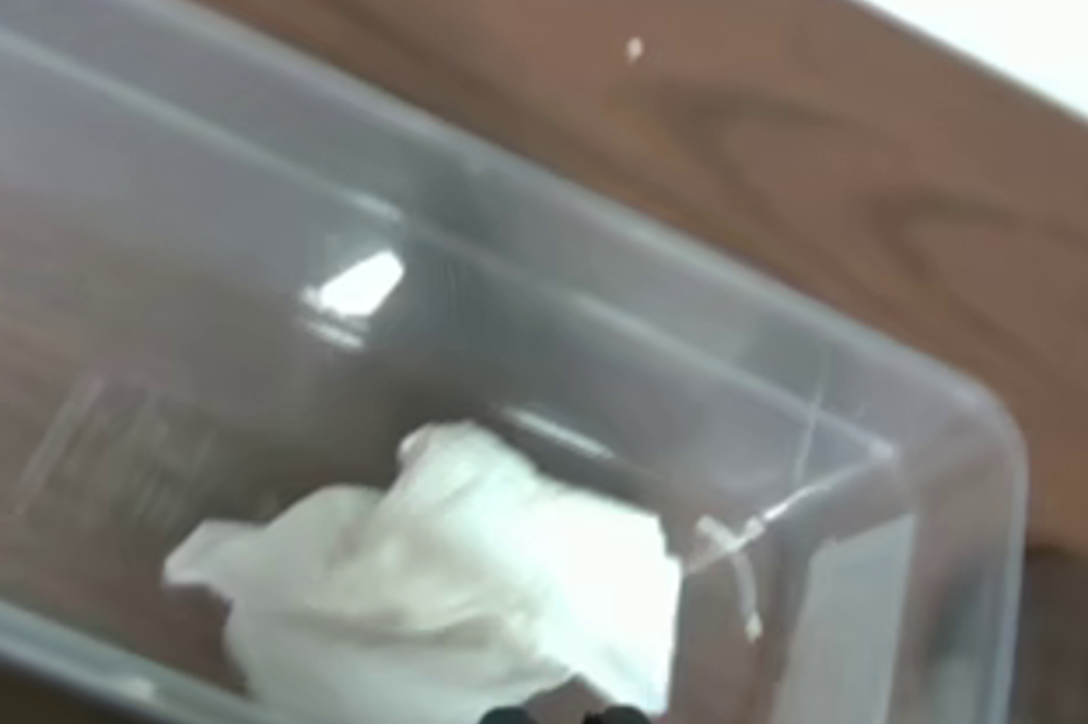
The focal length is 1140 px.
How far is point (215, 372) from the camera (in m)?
0.308
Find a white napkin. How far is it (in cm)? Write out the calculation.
Pixel: (442, 592)
Edge pixels: (229, 620), (664, 550)
Size in pixels = sqrt((664 - 229)^2 + (620 - 550)^2) = 441 px
Physical size: about 11.5 cm
Distance from the camera = focal length * physical size / size in pixels = 1140 * 11.5 / 441 = 29.7 cm
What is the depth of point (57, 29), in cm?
25.5
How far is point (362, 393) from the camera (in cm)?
31.7
